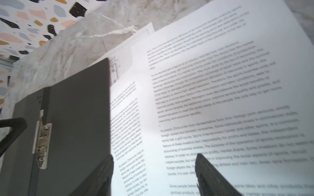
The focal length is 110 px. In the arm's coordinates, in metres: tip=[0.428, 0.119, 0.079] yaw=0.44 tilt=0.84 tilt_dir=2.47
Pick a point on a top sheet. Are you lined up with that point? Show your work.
Top sheet: at (220, 85)
Going straight down, the gripper lands at: (173, 148)
Gap right in the picture: about 0.065 m
Gap up in the picture: about 0.073 m
Picture right, in the arm's axes = (cos(yaw), sin(yaw)) = (cos(0.44), sin(0.44)) = (0.905, 0.426)
Picture up, in the arm's axes = (-sin(yaw), cos(yaw)) = (-0.426, 0.905)
Move = gap right * picture right + gap up * picture up = 0.065 * (0.905, 0.426) + 0.073 * (-0.426, 0.905) = (0.028, 0.094) m
New position = tip + move = (0.428, 0.119) + (0.028, 0.094) = (0.456, 0.213) m
Length of the move = sqrt(0.028^2 + 0.094^2) = 0.098 m
Lined up (within 0.02 m)? 0.098 >= 0.02, so no
